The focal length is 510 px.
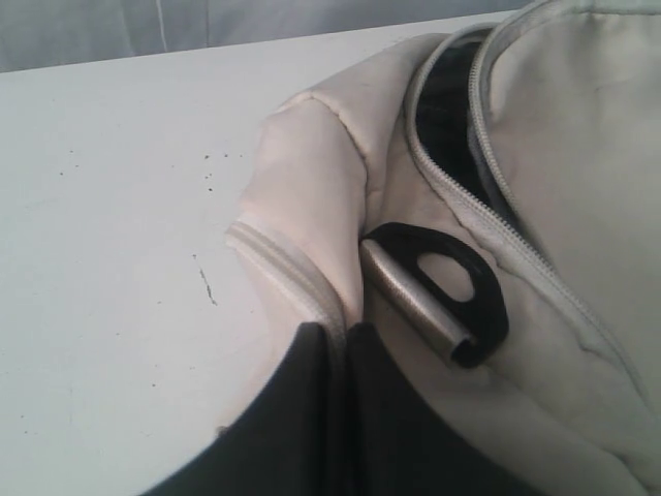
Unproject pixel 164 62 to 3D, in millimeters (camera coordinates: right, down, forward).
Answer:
(-148, -146, 461)

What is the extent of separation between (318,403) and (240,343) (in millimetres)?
230

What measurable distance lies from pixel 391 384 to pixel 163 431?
0.225m

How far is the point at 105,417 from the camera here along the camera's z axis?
27.3 cm

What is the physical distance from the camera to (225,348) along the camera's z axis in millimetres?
303

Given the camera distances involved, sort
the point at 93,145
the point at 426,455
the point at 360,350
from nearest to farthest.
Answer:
1. the point at 426,455
2. the point at 360,350
3. the point at 93,145

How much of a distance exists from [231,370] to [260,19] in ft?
1.345

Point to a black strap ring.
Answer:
(454, 290)

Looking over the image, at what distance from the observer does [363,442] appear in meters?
0.073

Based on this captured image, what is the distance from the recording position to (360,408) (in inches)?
3.19

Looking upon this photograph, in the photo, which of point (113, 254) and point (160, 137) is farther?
point (160, 137)

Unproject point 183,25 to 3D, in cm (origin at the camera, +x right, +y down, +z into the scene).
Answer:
(-15.1, -20.8, 53.3)

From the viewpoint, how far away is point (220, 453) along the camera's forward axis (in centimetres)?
6.8

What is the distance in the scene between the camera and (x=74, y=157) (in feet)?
1.246

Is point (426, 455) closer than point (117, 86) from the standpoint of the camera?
Yes

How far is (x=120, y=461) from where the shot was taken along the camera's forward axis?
0.262 metres

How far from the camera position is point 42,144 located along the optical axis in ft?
1.261

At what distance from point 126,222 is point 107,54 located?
260 millimetres
